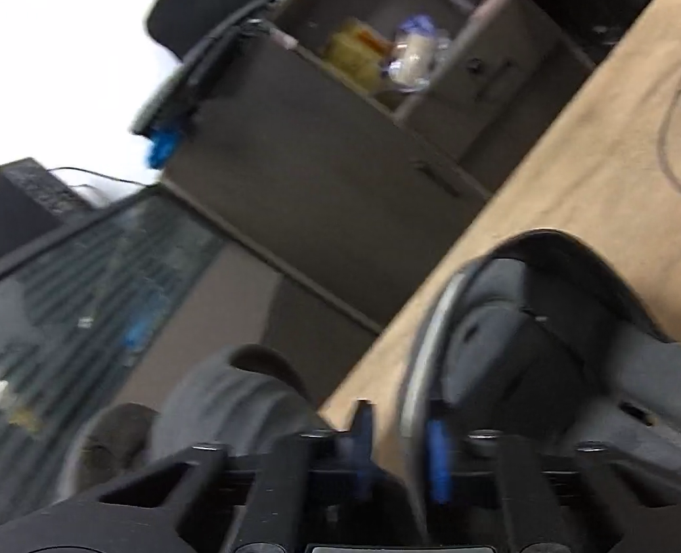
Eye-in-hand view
Let me know how far beyond point (x=142, y=536) point (x=182, y=434) sits along the viewing direction. [centimetres]
13.2 centimetres
What's nearer the camera in this picture, point (x=521, y=186) or point (x=253, y=92)?
Point (x=521, y=186)
Work out which of point (x=134, y=326) and point (x=432, y=257) is closer to the camera.
Point (x=134, y=326)
Along the viewing direction, how far away is point (x=265, y=291), in centimetres?
99.4 centimetres
